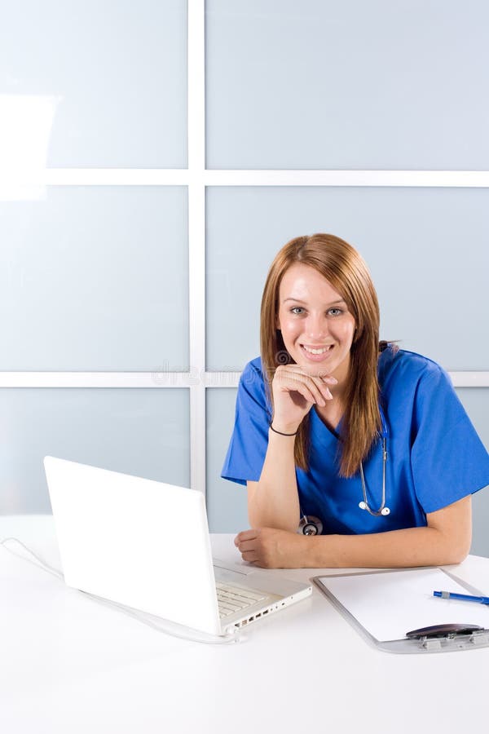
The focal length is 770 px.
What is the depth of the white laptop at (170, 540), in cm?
104.5
